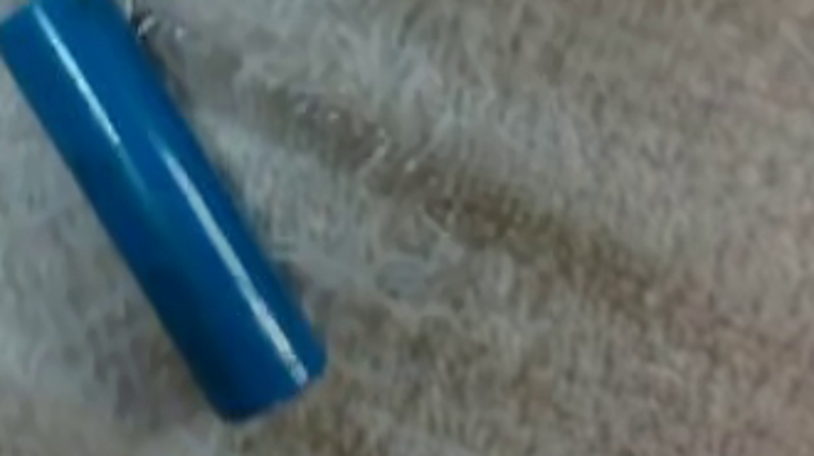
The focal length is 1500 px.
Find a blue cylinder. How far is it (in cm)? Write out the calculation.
Location: (87, 75)
Edges: (109, 230), (213, 169)
Size in the image = sqrt((213 - 109)^2 + (230 - 169)^2) = 121 px
True size: about 1.7 cm
Distance = focal length * true size / size in the image = 1500 * 1.7 / 121 = 21.1 cm
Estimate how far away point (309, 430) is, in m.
0.224
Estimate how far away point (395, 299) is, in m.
0.223
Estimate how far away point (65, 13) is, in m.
0.203
